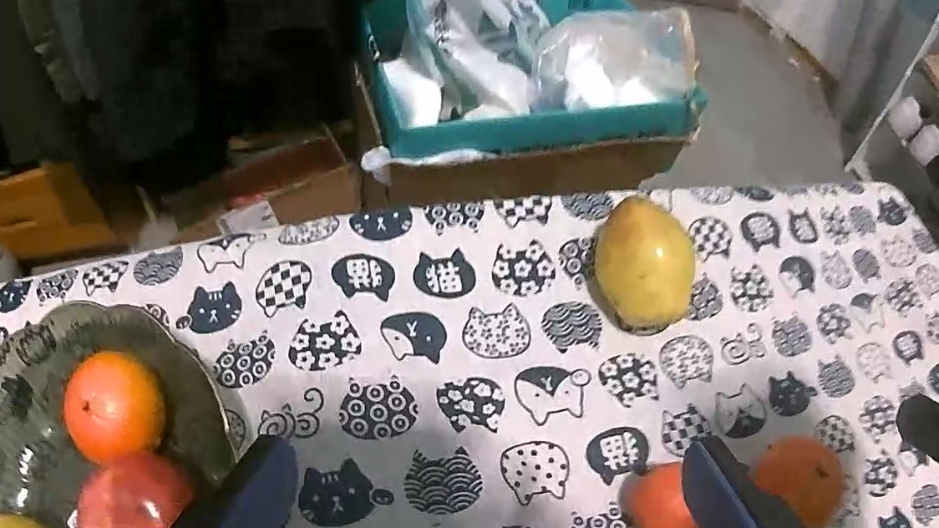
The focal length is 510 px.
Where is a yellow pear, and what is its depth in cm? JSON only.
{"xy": [646, 251], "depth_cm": 29.2}
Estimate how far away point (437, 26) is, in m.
0.46
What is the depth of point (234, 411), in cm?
26.5
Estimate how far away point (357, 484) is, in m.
0.24
